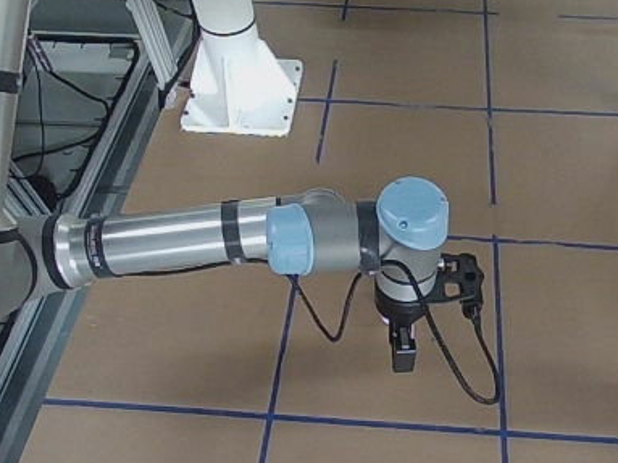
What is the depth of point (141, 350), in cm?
109.3
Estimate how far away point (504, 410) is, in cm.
103.0
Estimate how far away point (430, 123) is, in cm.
144.5
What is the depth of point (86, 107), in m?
2.520
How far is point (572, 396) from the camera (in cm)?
105.0
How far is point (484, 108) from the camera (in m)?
1.466
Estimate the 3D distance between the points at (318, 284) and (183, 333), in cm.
26.9
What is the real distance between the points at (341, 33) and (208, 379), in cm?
103.4
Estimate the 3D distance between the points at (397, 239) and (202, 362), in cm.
61.9
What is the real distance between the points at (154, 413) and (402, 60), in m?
1.060
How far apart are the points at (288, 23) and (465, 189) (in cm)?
75.9
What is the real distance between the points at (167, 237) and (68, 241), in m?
0.115
